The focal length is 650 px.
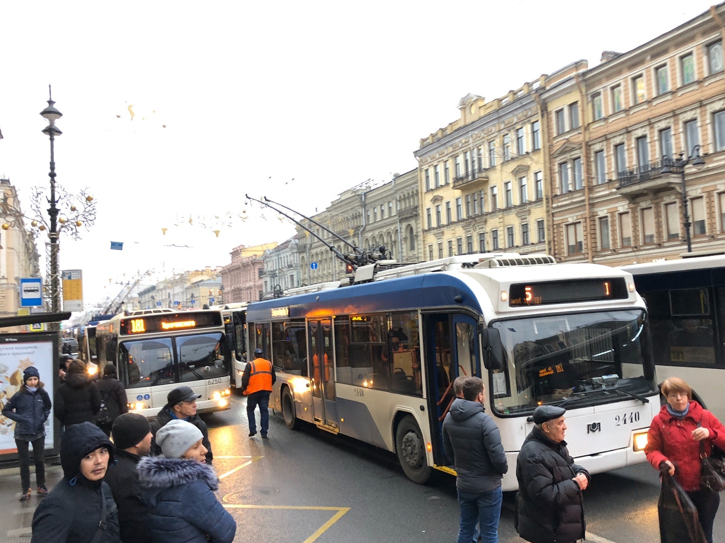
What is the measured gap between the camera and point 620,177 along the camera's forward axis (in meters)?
32.7

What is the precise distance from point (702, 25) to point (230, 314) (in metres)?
23.9

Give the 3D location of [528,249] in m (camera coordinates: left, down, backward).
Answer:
(-10.31, -1.36, -40.02)

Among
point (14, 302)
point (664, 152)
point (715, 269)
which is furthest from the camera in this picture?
point (14, 302)

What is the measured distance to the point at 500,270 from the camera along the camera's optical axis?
749 cm

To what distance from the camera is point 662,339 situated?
31.4 feet

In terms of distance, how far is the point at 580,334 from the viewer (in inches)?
281

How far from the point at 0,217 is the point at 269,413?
2802 centimetres

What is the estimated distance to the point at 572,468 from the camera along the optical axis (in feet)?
13.2

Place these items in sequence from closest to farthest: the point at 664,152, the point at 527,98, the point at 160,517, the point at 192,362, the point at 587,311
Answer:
the point at 160,517 < the point at 587,311 < the point at 192,362 < the point at 664,152 < the point at 527,98

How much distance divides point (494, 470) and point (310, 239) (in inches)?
2356

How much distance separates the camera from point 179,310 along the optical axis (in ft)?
54.1

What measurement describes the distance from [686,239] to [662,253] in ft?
6.17

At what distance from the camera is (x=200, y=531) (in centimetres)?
316

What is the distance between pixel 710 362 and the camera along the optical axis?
8.79 meters

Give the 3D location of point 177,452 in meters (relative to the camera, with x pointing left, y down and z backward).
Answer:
(0.93, 0.91, -3.28)

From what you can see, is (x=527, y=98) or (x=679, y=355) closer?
(x=679, y=355)

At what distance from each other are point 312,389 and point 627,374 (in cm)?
630

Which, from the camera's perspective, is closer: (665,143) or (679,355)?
(679,355)

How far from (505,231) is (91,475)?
4030 cm

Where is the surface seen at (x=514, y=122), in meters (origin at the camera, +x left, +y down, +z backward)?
(-9.56, -9.35, -40.48)

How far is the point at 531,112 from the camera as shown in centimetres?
3900

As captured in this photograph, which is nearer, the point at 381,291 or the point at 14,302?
the point at 381,291
